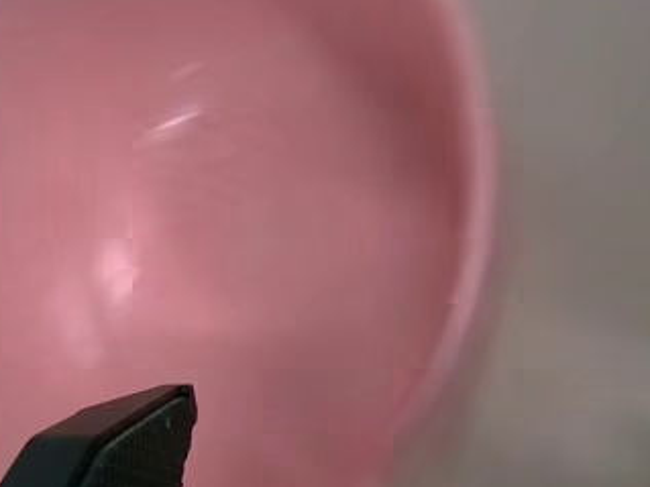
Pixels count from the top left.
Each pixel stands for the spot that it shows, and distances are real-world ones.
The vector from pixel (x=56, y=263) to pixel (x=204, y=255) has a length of 4.0 centimetres.
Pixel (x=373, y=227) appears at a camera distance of 18.2 centimetres.
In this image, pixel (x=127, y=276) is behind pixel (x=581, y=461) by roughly 6.5 centimetres.
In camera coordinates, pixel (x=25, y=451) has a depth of 7.7 centimetres.
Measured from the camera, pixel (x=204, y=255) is 20.7 centimetres away.
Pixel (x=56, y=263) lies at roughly 21.4 centimetres from the camera.
